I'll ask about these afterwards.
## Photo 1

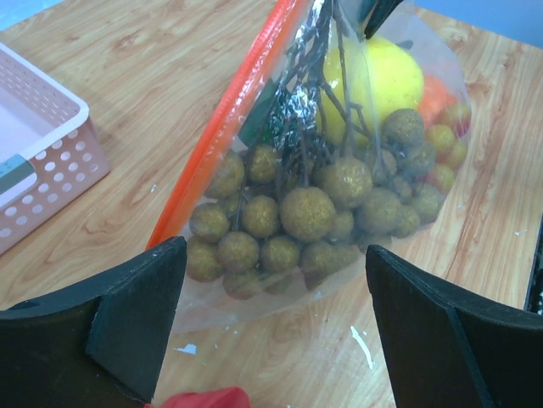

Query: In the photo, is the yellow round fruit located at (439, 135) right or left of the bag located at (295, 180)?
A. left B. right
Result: B.
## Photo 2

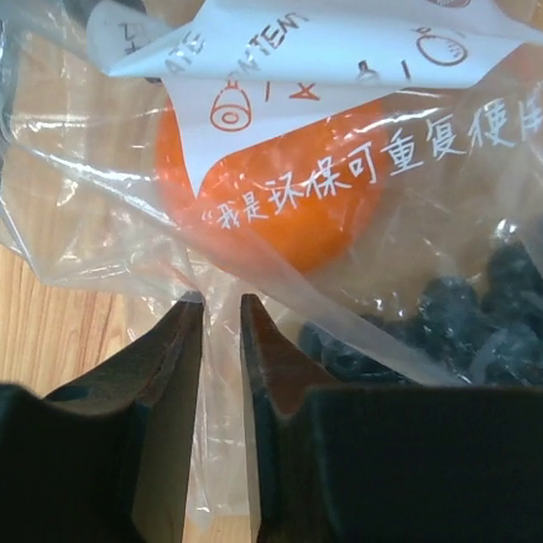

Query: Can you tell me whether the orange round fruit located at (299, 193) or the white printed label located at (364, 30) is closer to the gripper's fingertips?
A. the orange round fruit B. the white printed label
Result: A.
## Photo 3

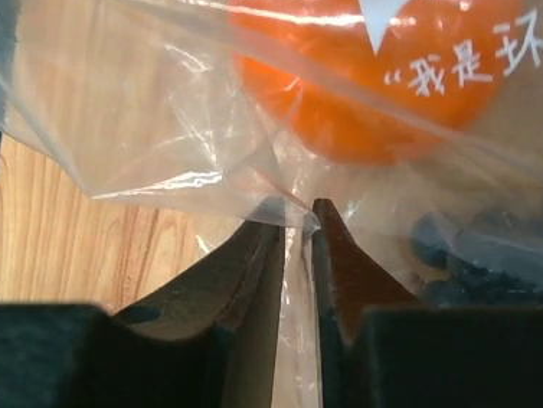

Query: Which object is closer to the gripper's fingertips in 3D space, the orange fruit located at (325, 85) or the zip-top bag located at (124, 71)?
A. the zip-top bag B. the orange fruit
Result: B.
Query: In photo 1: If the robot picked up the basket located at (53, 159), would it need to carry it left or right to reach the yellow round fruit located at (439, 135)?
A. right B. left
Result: A.
